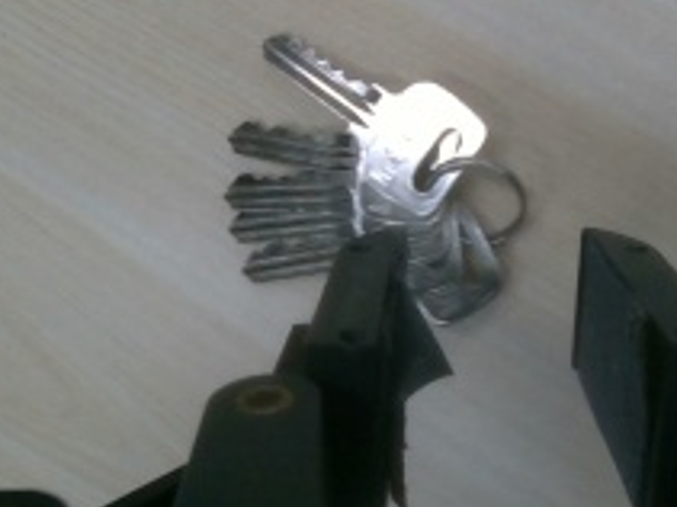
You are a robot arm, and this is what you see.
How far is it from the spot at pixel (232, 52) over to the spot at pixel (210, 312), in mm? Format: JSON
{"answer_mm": 63}
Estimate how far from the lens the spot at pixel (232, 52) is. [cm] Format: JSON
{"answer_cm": 16.0}
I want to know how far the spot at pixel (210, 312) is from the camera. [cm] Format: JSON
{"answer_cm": 17.9}
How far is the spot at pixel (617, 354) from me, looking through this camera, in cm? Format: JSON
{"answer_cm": 8.3}
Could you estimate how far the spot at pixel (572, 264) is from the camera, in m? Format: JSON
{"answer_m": 0.141}
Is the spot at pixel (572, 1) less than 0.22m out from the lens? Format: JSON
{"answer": true}
